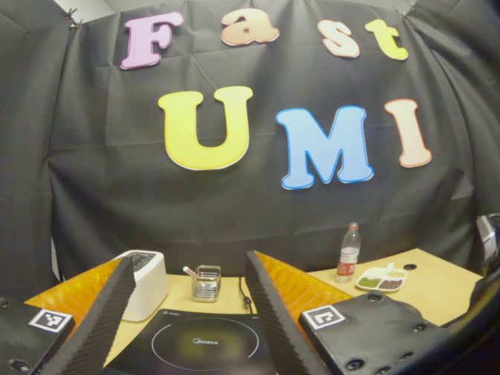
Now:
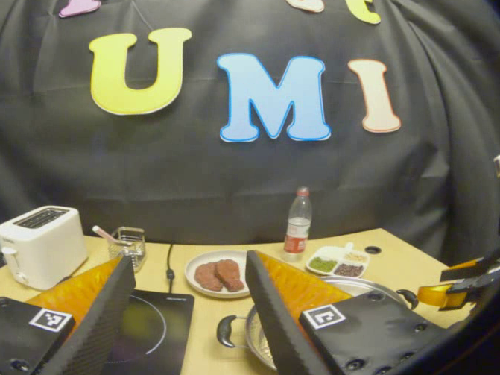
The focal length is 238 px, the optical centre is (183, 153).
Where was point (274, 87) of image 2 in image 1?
[325, 138]
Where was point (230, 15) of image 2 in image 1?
[282, 68]
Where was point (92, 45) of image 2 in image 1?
[161, 102]
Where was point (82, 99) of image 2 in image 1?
[156, 154]
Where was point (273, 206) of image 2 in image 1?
[328, 240]
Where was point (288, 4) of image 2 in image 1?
[330, 53]
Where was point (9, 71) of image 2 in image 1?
[76, 122]
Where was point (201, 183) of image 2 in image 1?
[268, 225]
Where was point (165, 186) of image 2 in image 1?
[236, 229]
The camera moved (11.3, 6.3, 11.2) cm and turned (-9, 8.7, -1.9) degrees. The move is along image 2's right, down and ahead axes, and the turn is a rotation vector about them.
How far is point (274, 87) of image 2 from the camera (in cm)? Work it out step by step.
Match in image 1: (325, 138)
Lens distortion: too large to triangulate
Depth ≈ 70.1 cm
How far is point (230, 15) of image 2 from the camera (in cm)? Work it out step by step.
Match in image 1: (282, 68)
Lens distortion: too large to triangulate
Depth ≈ 70.9 cm
